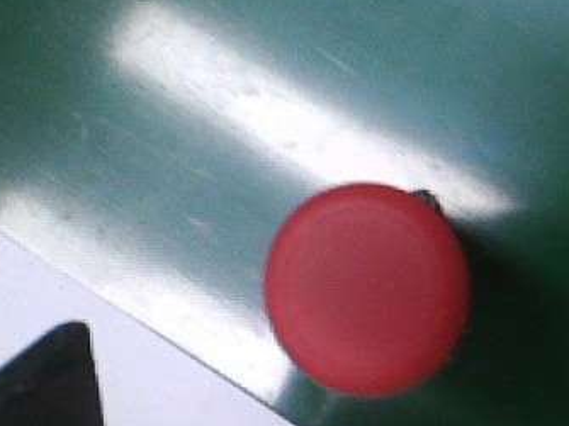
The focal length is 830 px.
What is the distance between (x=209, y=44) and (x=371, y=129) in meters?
0.051

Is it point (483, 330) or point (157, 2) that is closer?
point (483, 330)

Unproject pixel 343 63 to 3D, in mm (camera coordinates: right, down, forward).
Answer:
(16, -41, 225)

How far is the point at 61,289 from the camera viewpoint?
1.049 ft

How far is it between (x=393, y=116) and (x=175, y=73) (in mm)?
62

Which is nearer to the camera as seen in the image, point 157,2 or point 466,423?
point 466,423

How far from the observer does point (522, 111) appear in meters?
0.213

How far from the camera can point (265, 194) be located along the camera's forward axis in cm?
22.9

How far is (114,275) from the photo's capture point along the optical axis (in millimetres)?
237

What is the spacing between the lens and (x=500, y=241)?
21.5 centimetres

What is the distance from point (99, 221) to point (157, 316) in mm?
31

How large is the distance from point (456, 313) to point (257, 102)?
10.6cm

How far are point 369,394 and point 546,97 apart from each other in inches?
4.12

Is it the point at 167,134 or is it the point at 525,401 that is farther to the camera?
the point at 167,134

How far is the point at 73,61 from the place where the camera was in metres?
0.242

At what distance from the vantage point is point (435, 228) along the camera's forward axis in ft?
0.475

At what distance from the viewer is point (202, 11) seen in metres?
0.233

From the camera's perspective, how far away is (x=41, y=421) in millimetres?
102

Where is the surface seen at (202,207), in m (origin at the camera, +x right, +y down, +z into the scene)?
(-0.022, -0.002, 0.232)

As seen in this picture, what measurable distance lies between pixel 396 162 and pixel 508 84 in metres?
0.036

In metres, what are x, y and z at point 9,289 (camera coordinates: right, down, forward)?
(-0.100, 0.027, 0.324)
